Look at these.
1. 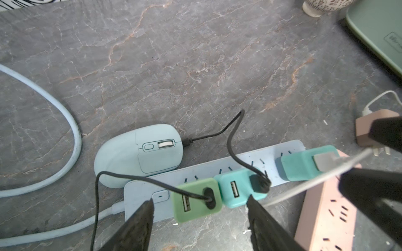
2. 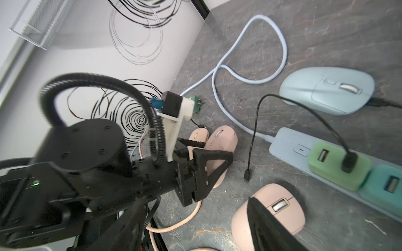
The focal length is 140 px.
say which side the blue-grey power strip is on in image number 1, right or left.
Left.
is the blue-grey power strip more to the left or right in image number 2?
Right.
